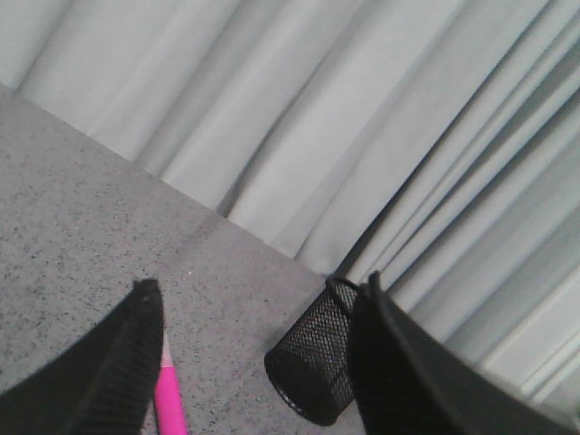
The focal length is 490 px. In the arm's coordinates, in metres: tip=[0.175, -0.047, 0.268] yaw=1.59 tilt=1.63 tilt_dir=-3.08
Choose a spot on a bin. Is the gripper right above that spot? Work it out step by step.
Bin: pixel (315, 367)
Going straight down, the gripper lands: below the image
Gap right in the image ≈ 0.163 m
Gap up in the image ≈ 0.254 m
Image right, in the arm's axes = (cos(yaw), sin(yaw)) = (cos(1.59), sin(1.59)) = (-0.019, 1.000)
Image up, in the arm's axes = (-sin(yaw), cos(yaw)) = (-1.000, -0.019)
Move = gap right × image right + gap up × image up = 0.163 × (-0.019, 1.000) + 0.254 × (-1.000, -0.019) = (-0.257, 0.158) m
Goal = tip + move = (0.175, -0.047) + (-0.257, 0.158) = (-0.082, 0.111) m
Length of the move = √((-0.257)² + 0.158²) = 0.302 m
Lined up (within 0.02 m)? 0.302 ≥ 0.02, so no
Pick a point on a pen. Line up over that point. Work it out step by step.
Pen: pixel (168, 403)
Going straight down, the gripper lands: below the image
Gap right in the image ≈ 0.048 m
Gap up in the image ≈ 0.156 m
Image right, in the arm's axes = (cos(yaw), sin(yaw)) = (cos(1.59), sin(1.59)) = (-0.019, 1.000)
Image up, in the arm's axes = (-sin(yaw), cos(yaw)) = (-1.000, -0.019)
Move = gap right × image right + gap up × image up = 0.048 × (-0.019, 1.000) + 0.156 × (-1.000, -0.019) = (-0.157, 0.045) m
Goal = tip + move = (0.175, -0.047) + (-0.157, 0.045) = (0.018, -0.002) m
Length of the move = √((-0.157)² + 0.045²) = 0.163 m
Lined up before moving (within 0.02 m)? 0.163 ≥ 0.02, so no
